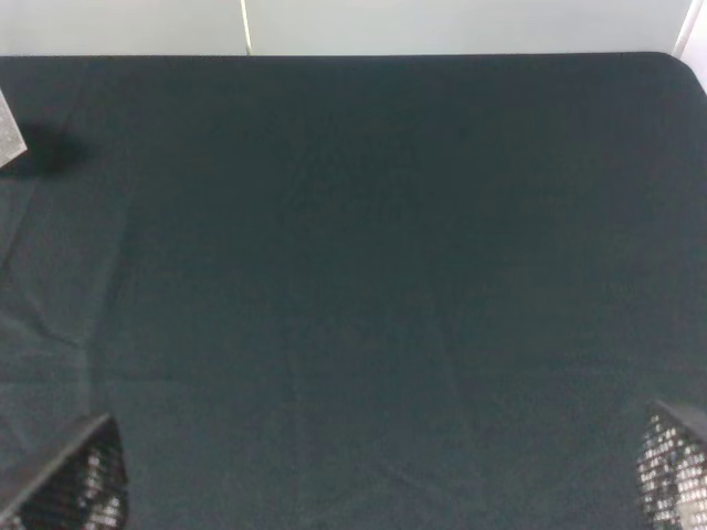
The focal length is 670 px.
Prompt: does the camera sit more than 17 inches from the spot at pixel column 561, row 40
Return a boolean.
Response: true

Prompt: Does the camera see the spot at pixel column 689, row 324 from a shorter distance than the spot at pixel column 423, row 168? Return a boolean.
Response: true

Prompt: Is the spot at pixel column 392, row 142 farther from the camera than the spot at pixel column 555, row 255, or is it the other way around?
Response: the spot at pixel column 392, row 142

